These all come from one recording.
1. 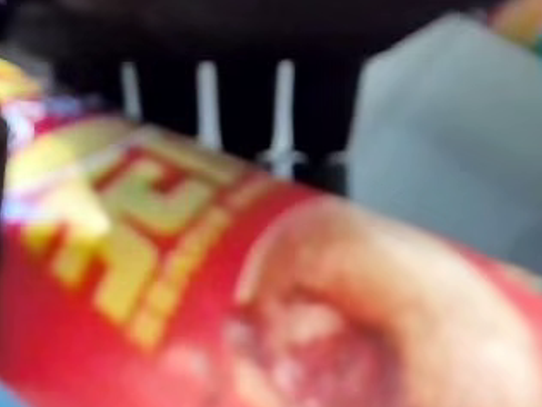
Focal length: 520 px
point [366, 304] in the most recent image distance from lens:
2.9 in
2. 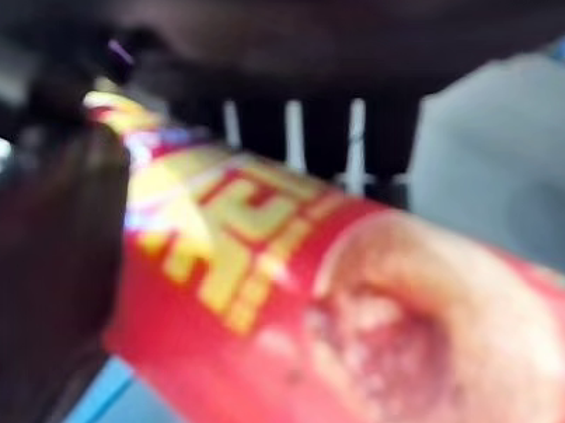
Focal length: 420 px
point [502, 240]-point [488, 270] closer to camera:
point [488, 270]
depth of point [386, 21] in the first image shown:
2.5 in
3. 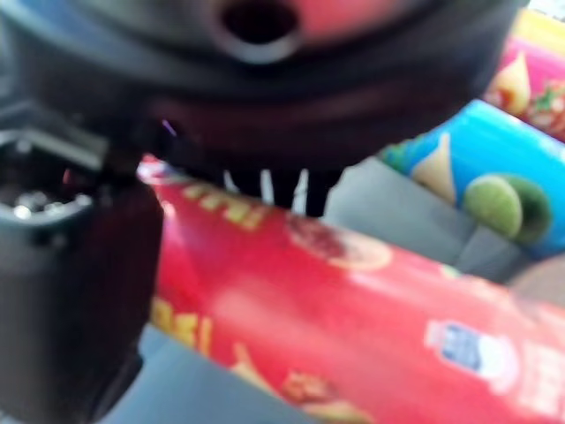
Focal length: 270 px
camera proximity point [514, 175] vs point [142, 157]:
point [142, 157]
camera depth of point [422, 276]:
2.9 in
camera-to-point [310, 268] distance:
3.0 in
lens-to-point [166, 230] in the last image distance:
3.2 in
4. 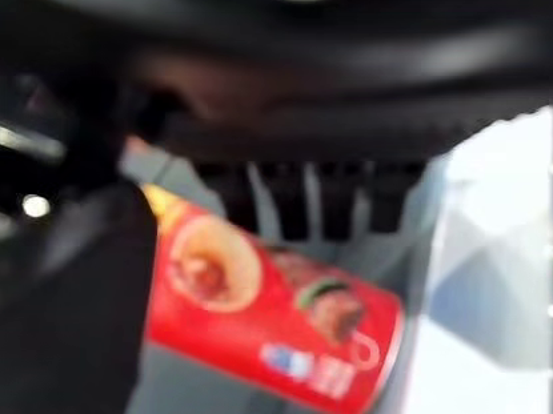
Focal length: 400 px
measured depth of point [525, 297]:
4.9 in
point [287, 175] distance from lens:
3.9 in
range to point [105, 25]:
1.9 in
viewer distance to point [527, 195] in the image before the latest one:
6.2 in
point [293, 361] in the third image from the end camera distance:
2.7 in
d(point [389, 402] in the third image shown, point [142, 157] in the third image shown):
3.2 in
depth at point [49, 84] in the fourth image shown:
2.3 in
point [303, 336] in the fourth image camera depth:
5.5 in
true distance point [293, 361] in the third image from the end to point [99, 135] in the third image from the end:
1.8 in
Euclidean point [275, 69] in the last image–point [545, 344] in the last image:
4.8 in
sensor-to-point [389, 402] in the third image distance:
2.5 in
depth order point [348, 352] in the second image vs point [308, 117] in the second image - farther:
point [308, 117] in the second image
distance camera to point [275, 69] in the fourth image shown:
2.0 in
